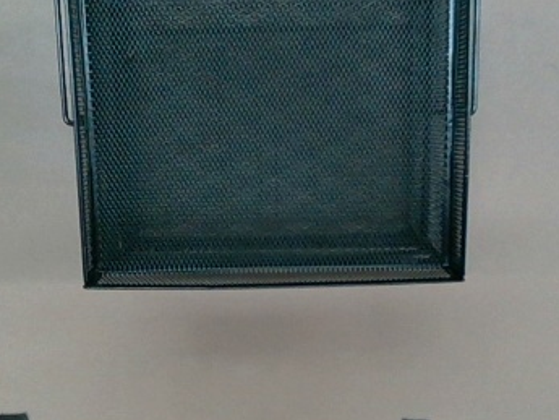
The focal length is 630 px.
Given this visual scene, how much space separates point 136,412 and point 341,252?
255 mm

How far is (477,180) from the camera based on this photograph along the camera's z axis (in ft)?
1.811

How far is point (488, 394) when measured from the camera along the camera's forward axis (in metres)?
0.582

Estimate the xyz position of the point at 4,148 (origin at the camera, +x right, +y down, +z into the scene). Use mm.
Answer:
(-239, -53, 535)

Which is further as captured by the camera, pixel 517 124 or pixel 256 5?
pixel 517 124

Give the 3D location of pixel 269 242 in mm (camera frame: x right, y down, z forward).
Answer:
(-9, 28, 544)

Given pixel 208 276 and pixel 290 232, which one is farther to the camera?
pixel 290 232

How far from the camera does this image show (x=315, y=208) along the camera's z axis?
0.543m

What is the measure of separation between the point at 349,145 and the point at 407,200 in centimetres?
7.0

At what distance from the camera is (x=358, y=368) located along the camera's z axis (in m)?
0.574

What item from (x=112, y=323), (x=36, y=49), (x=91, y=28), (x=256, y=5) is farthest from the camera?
(x=112, y=323)

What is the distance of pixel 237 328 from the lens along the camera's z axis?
56.5 centimetres

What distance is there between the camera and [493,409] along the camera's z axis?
1.915 ft

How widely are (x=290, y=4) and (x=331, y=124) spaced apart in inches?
4.12

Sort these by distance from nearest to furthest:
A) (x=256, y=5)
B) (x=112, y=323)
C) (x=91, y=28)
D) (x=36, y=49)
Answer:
(x=91, y=28), (x=256, y=5), (x=36, y=49), (x=112, y=323)

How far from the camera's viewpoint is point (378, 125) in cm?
53.5

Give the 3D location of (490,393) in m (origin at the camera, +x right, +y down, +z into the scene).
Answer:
(0.193, 0.168, 0.581)

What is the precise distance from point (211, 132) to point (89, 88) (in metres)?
0.144

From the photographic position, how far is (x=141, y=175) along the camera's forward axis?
531 millimetres

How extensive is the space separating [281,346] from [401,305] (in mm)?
114

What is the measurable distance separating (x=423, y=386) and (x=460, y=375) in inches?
1.40

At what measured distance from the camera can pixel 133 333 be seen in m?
0.563

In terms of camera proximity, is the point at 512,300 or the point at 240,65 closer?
the point at 240,65
